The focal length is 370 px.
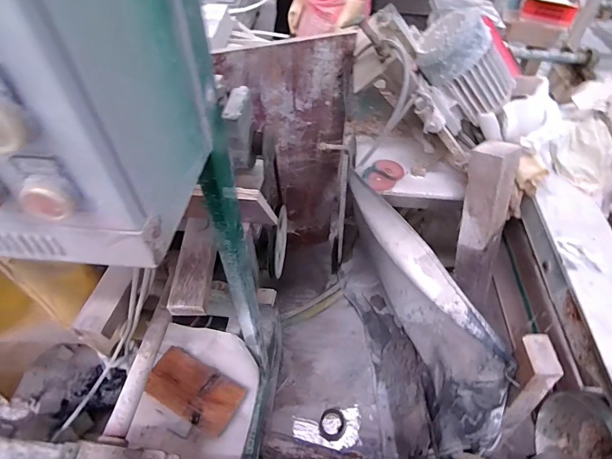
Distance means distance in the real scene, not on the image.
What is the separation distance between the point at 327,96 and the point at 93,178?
0.933 meters

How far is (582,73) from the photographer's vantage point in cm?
164.5

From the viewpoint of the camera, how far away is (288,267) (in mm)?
1624

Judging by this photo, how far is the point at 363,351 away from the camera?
1.387m

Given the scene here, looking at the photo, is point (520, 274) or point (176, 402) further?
point (520, 274)

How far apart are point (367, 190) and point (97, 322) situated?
665mm

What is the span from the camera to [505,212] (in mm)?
899

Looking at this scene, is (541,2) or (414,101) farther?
(541,2)

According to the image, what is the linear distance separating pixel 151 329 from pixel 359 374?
83.5 cm

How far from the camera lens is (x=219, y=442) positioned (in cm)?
83.3

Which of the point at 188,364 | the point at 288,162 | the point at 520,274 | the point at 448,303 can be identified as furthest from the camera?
the point at 288,162

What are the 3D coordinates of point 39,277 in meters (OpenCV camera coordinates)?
(-0.479, 0.087, 0.676)

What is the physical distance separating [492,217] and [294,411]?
89.7cm

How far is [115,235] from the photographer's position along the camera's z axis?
287 mm

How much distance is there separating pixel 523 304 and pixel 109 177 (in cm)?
105.2

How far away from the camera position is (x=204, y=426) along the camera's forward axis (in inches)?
33.03

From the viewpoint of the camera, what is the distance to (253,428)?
87.6 cm

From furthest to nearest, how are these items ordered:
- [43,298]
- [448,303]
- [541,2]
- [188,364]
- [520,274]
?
[541,2] → [520,274] → [188,364] → [448,303] → [43,298]

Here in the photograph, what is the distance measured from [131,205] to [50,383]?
1318mm

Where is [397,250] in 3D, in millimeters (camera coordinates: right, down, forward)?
(233, 54, 925)

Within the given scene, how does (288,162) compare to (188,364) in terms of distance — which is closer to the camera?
(188,364)

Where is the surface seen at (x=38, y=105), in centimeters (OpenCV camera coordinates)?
(-14.6, -6.8, 20.7)

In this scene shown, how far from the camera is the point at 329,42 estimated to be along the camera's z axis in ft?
3.162
